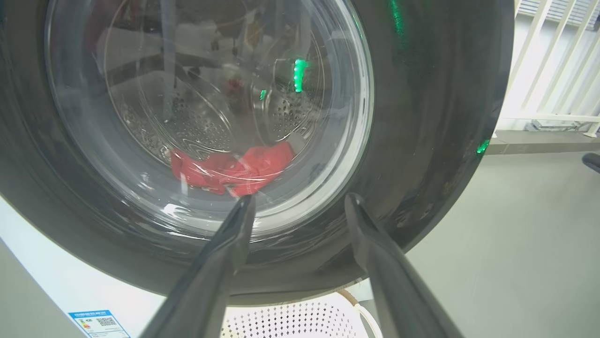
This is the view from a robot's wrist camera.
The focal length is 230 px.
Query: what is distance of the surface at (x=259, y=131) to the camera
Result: 35.0 centimeters.
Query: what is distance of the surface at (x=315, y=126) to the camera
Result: 33.0 centimeters.
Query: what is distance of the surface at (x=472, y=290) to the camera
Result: 60.8 centimeters.
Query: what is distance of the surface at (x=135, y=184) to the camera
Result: 29.9 centimeters.
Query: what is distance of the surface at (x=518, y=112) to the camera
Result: 150.7 centimeters.
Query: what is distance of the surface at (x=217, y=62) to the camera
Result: 28.7 centimeters.
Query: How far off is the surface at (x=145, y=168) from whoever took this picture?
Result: 31.5 centimeters.
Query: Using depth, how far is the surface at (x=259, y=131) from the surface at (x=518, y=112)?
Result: 199.0 centimeters.
